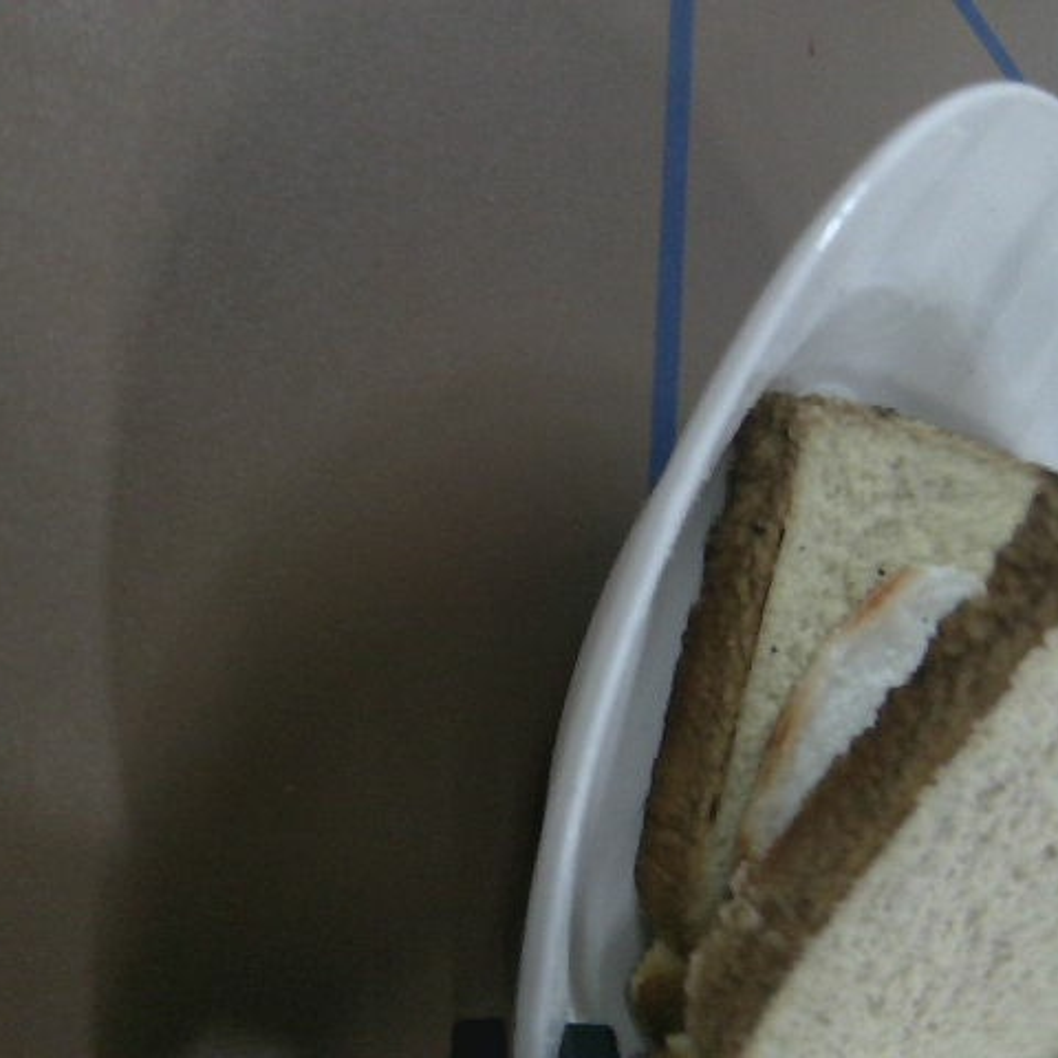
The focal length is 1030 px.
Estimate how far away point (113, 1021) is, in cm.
13.0
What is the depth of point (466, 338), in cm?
17.8
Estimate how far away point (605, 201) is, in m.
0.21
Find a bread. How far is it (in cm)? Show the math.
Pixel: (827, 512)
Opposite edges: (639, 851), (913, 421)
Apparent size = sqrt((913 - 639)^2 + (851 - 421)^2) = 510 px
True size: about 8.3 cm
Distance from the camera = focal length * true size / apparent size = 1030 * 8.3 / 510 = 16.8 cm
